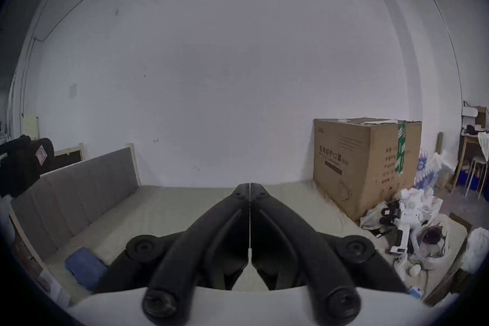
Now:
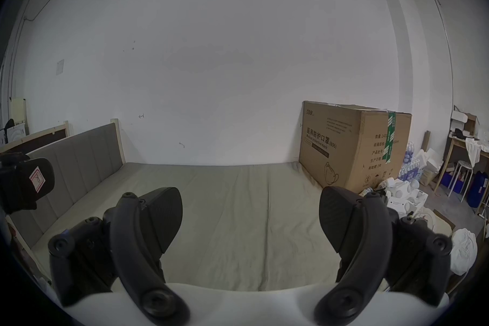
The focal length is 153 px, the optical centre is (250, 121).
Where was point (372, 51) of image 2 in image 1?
[377, 60]
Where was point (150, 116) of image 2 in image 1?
[164, 141]
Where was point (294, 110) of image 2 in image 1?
[305, 127]
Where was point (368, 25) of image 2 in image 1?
[371, 34]
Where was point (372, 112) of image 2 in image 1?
[382, 127]
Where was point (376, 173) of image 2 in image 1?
[390, 186]
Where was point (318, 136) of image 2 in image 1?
[331, 153]
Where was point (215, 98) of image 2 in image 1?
[227, 122]
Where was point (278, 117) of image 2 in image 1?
[290, 137]
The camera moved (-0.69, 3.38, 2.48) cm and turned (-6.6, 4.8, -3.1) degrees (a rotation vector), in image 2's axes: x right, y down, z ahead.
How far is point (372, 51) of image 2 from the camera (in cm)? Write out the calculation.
In image 1: (377, 60)
Lens distortion: too large to triangulate
Depth ≈ 109.3 cm
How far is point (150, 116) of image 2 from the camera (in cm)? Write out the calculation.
In image 1: (164, 141)
Lens distortion: too large to triangulate
Depth ≈ 100.6 cm
